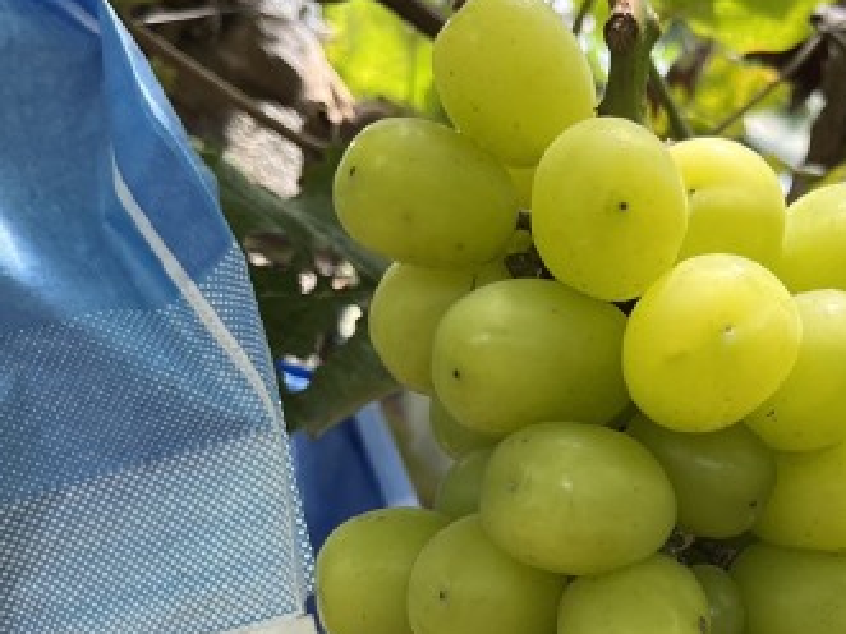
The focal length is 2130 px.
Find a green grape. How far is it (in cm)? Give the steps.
Pixel: (527, 356)
Edge pixels: (433, 359), (619, 356)
Span in the image = √((619 - 433)² + (359 - 356)²) = 186 px
True span ≈ 2.7 cm
Distance from the camera = focal length · true span / span in the image = 2130 · 2.7 / 186 = 30.9 cm
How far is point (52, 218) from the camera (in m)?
0.310
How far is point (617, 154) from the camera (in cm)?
29.4
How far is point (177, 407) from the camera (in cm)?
31.1
